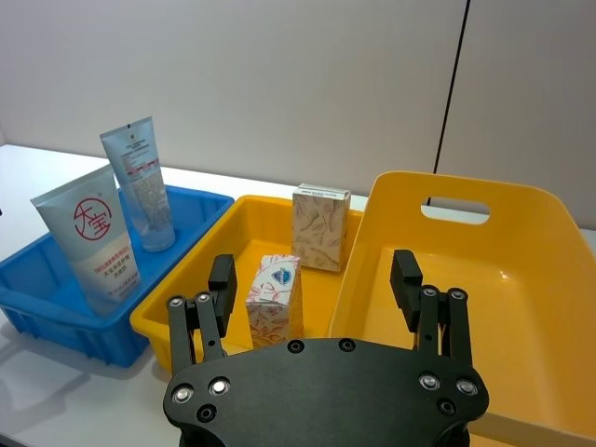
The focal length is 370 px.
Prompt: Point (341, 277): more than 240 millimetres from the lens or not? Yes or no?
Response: Yes

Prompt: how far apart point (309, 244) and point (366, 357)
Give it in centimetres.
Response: Close to 27.8 centimetres.

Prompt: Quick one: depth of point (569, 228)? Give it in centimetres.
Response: Roughly 30.3 centimetres from the viewpoint.

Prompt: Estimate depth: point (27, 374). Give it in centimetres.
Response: About 32.0 centimetres.

